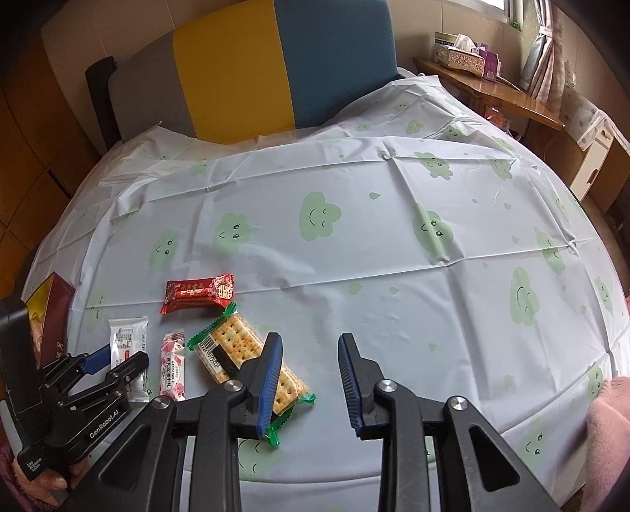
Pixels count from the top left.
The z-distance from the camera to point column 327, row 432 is 15 centimetres.
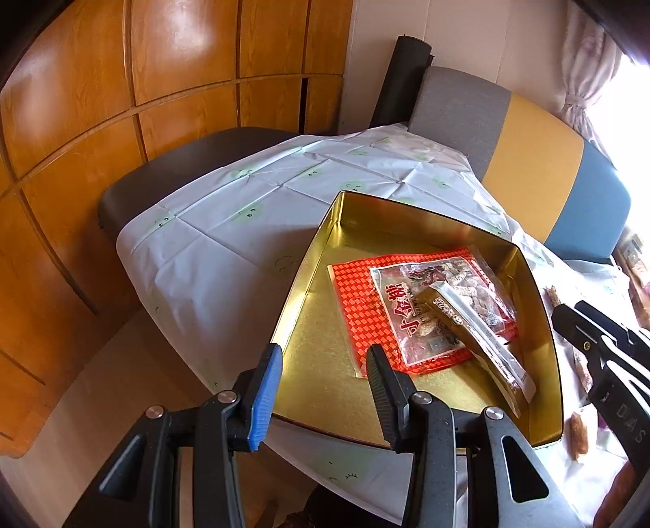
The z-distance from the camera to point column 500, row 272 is 30 centimetres.
